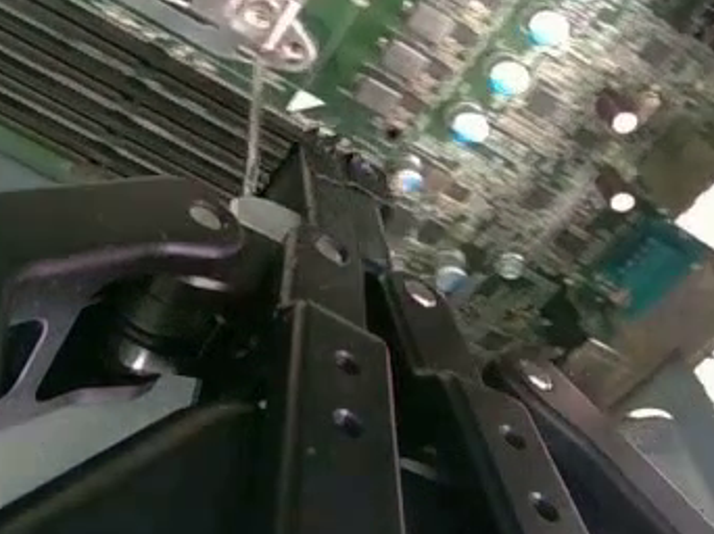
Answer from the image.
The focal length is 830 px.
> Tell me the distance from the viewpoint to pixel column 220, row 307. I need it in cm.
11cm
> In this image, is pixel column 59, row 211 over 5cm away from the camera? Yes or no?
Yes
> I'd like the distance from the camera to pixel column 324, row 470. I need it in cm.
7cm
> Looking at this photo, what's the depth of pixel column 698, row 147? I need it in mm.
203mm
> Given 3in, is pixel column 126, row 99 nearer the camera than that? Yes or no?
No
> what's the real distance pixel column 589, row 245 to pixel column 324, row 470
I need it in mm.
172mm
